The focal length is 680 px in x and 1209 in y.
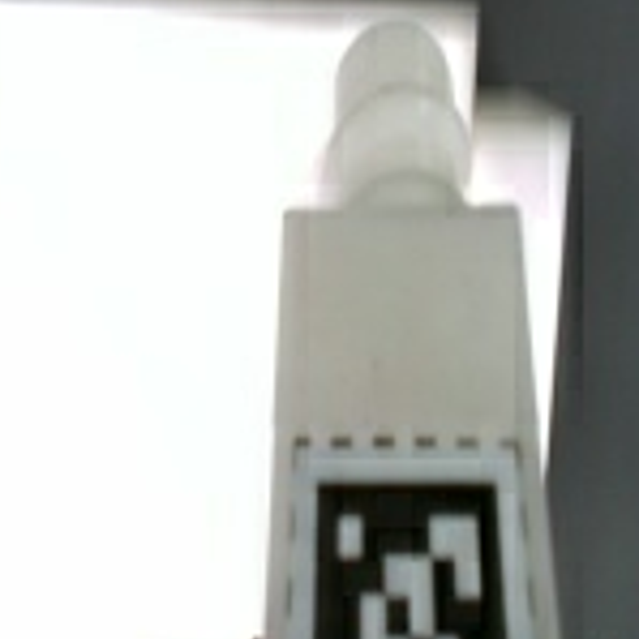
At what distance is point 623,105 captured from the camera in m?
0.171

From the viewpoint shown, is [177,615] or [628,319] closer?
[177,615]

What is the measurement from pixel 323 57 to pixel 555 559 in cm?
10.4

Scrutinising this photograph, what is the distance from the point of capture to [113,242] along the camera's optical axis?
16.0cm

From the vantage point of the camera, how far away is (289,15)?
0.511 ft

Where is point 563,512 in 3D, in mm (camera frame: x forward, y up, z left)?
(188, -31, -69)

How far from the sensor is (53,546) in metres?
0.169

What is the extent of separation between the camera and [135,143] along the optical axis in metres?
0.157

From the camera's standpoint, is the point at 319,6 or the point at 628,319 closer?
the point at 319,6

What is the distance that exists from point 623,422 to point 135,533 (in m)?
0.132

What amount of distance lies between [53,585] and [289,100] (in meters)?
0.088

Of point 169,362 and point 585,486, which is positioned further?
point 585,486

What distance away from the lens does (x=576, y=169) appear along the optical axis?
17.2 centimetres

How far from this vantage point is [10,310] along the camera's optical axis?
0.160 m

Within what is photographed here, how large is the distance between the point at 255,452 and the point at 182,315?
2.7 cm

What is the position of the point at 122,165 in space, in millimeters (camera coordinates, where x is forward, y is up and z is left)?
(157, 20, 45)

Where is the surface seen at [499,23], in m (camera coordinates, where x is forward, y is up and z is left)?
(0.163, 0.040, -0.044)

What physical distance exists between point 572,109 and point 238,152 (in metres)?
0.084

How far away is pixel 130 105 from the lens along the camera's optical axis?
155mm

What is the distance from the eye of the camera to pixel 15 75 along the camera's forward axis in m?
0.152
